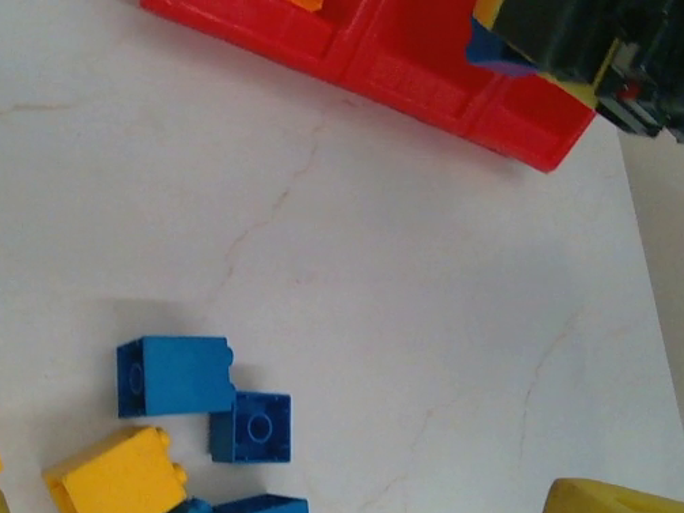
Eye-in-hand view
> If objects in the photo were listed from top to bottom, which of the blue lego seen at (170, 374) or the yellow brick seen at (118, 486) would come earlier?
the blue lego
> From the camera, which is not to the right of the other, the blue brick seen at (252, 433) or the yellow brick seen at (118, 486)?
the yellow brick
> Would the claim 'the yellow brick seen at (118, 486) sits to the left of the blue brick seen at (252, 433) from the camera's view' be a mistake?
no
> Which way should the blue lego seen at (170, 374) slide to get farther from the centre of the photo, left or right?
left
